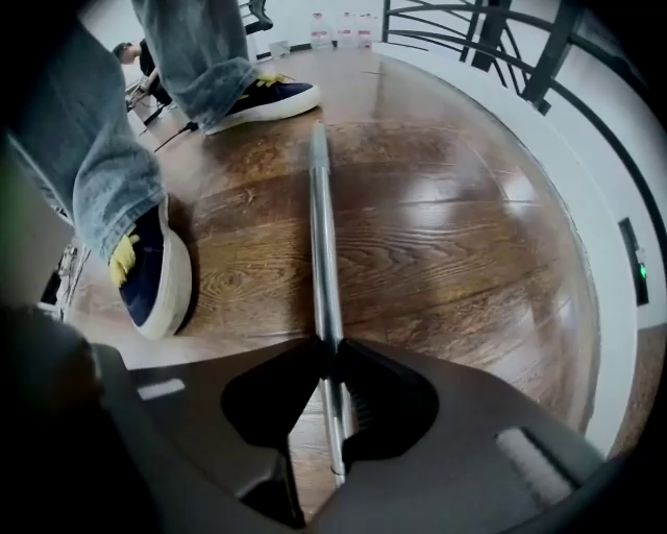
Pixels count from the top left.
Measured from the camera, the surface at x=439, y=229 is 97 millimetres away.
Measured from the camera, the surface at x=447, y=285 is 91 millimetres away.
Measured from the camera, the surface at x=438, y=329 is 87 millimetres away.
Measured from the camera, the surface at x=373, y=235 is 100 millimetres away.
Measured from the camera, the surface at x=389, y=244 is 98 millimetres away.
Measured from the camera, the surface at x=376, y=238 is 99 millimetres away.
